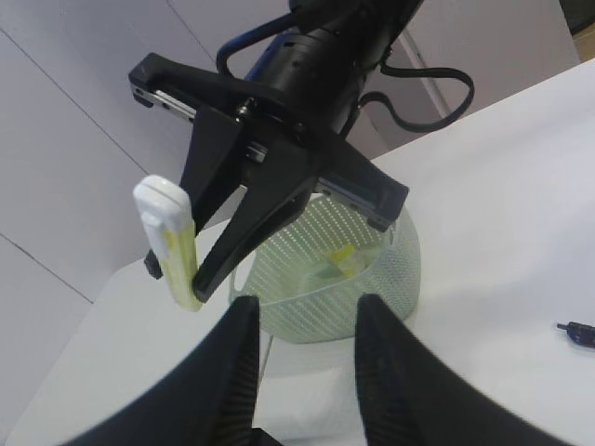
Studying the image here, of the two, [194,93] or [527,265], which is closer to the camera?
[194,93]

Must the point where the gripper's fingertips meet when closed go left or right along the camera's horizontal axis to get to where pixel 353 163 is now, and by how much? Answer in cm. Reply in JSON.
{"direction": "right", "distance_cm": 2.6}

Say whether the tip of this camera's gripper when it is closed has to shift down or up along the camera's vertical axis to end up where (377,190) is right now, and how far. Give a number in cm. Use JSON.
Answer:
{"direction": "up", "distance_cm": 4.1}

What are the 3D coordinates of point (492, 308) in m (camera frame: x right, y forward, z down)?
(0.175, 0.415, 0.091)

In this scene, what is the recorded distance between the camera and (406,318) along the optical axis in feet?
1.525

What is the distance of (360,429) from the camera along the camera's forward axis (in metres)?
0.411

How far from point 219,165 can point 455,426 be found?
0.636 ft

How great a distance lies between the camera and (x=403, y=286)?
0.444m

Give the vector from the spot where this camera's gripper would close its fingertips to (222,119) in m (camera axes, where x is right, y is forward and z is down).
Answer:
(-0.043, 0.127, -0.080)

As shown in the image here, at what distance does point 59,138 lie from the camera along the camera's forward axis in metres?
1.050

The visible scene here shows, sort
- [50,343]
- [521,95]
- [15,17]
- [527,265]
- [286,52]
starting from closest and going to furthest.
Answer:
1. [286,52]
2. [527,265]
3. [521,95]
4. [50,343]
5. [15,17]

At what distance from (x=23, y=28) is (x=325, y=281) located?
965mm

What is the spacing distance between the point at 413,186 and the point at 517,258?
20.5 centimetres

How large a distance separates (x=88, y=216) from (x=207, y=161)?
92.1 cm

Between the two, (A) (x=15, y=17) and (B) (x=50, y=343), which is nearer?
(B) (x=50, y=343)

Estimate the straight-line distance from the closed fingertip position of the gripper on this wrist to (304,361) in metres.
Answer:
0.415

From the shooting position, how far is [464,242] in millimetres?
490

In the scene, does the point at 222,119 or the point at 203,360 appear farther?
the point at 222,119

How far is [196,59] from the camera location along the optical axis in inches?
61.48

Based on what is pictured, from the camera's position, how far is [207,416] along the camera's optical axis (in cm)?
6.8

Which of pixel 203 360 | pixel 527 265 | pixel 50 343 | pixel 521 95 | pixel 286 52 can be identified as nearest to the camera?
pixel 203 360

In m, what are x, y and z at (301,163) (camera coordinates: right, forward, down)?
(0.002, 0.230, -0.023)

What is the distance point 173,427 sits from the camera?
0.213ft

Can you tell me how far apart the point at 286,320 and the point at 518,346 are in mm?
218

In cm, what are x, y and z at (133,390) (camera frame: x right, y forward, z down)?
(-24.3, 67.7, 26.9)

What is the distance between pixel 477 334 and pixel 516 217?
0.137 m

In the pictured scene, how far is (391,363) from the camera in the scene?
85mm
